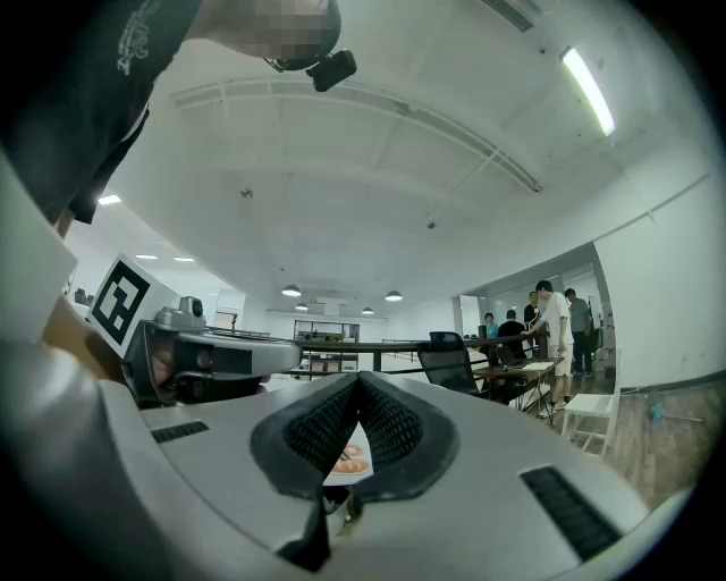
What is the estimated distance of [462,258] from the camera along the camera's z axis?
3858 mm

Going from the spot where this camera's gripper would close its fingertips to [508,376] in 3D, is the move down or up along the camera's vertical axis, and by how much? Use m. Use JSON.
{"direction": "down", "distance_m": 0.656}

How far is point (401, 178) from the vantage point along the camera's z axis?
8.463 ft

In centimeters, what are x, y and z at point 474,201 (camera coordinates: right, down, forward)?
(225.8, -166.9, 281.7)

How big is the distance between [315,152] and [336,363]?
25.864ft

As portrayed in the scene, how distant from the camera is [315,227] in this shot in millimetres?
3709

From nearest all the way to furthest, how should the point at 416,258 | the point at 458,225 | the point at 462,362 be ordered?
the point at 462,362
the point at 458,225
the point at 416,258

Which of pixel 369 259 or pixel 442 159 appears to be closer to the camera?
pixel 442 159

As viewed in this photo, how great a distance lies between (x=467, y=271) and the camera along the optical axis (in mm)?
3695

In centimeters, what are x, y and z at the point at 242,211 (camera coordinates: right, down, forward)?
(-250.2, -155.2, 299.5)

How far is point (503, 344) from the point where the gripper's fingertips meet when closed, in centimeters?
245.1

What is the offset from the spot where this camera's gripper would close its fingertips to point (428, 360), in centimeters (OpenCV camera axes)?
(53.7, 54.0, 112.2)

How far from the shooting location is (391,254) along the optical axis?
4.765m

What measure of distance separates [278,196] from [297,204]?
1.323 ft

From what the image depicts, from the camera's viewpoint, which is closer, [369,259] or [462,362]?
[462,362]

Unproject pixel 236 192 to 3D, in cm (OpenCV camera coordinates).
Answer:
(-233.9, -174.7, 254.2)

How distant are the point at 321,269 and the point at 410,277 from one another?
10.096 ft

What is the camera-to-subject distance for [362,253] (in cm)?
470.8

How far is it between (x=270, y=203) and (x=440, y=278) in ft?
14.999

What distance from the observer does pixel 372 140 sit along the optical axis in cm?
196.6

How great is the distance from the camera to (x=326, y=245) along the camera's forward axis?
14.210 ft

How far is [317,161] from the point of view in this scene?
7.492 ft

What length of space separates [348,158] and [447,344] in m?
2.784

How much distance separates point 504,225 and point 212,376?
427.1 cm

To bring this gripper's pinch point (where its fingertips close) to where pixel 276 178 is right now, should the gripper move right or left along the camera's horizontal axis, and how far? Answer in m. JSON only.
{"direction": "left", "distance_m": 1.443}

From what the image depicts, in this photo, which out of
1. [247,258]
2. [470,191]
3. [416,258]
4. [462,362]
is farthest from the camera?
[416,258]

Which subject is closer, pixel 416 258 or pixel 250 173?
pixel 250 173
